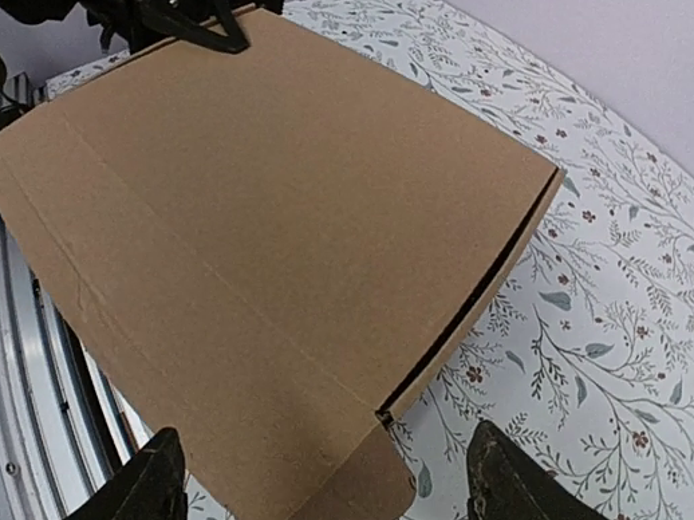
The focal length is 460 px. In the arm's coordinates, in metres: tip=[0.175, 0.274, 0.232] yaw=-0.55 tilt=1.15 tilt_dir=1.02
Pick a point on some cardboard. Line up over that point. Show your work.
Cardboard: at (271, 231)
Where the gripper would land: (327, 480)
Gap right in the picture ≈ -0.021 m
Gap up in the picture ≈ 0.102 m
Picture right, in the arm's axes = (cos(yaw), sin(yaw)) = (cos(-0.55), sin(-0.55)) = (0.853, -0.523)
Picture up, in the arm's axes = (-sin(yaw), cos(yaw)) = (0.523, 0.853)
Move = gap right × picture right + gap up × picture up = -0.021 × (0.853, -0.523) + 0.102 × (0.523, 0.853) = (0.035, 0.098) m
Target = tip + move = (0.175, 0.274) + (0.035, 0.098) = (0.210, 0.372) m
Distance to move = √(0.035² + 0.098²) = 0.104 m
Lined up before the move (within 0.02 m)? 0.104 ≥ 0.02, so no
